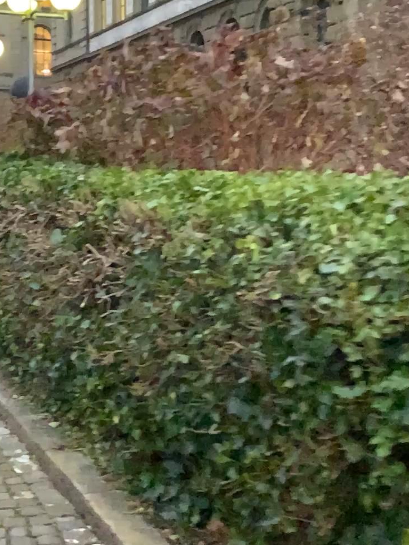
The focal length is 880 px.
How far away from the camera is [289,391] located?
275 centimetres

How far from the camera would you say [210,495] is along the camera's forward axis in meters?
3.44

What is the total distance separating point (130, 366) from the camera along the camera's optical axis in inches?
148

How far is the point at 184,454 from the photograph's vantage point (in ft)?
11.6

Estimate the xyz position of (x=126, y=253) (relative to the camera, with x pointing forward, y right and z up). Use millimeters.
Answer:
(4060, -360, 86)

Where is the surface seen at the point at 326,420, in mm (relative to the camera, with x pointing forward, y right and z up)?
(2604, 354, -428)

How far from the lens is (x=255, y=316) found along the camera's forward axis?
297 cm

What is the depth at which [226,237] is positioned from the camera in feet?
10.9

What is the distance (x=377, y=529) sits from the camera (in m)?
2.52

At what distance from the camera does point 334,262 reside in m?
2.70

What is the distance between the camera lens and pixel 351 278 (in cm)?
259
